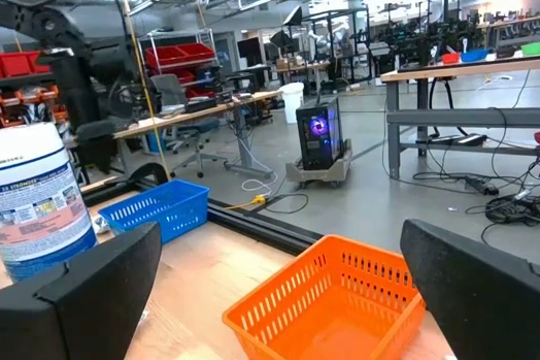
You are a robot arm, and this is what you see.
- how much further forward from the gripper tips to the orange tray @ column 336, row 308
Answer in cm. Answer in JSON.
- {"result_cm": 16.8}
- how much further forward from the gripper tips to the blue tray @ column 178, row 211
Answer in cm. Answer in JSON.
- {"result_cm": 36.8}
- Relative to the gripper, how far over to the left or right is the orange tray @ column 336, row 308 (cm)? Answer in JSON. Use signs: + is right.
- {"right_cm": 7.7}
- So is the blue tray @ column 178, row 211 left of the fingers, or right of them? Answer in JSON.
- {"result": "left"}
